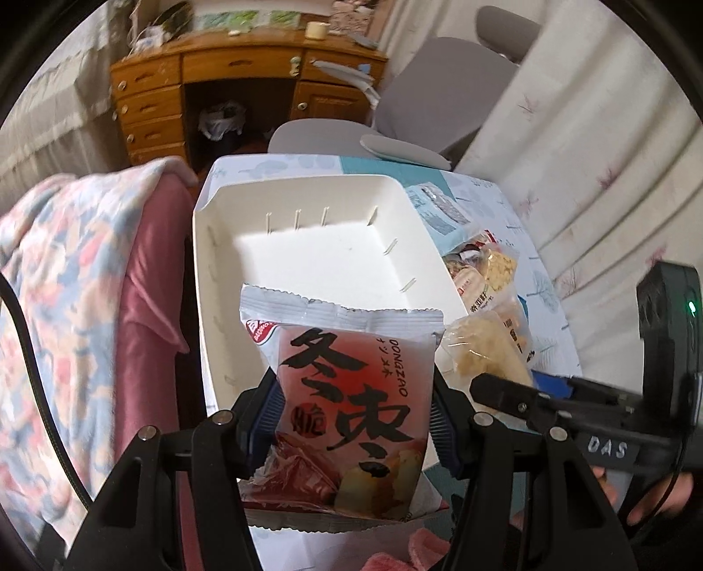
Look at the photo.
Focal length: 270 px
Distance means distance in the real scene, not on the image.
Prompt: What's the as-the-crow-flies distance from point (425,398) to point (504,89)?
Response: 27.2 inches.

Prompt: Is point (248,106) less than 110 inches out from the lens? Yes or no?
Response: Yes.

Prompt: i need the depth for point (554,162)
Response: 16.5 inches.

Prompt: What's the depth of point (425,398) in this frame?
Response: 3.3 inches.

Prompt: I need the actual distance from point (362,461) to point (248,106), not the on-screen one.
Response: 66.3 inches.

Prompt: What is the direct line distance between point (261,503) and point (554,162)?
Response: 27.8 inches.

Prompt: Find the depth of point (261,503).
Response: 2.7 inches.

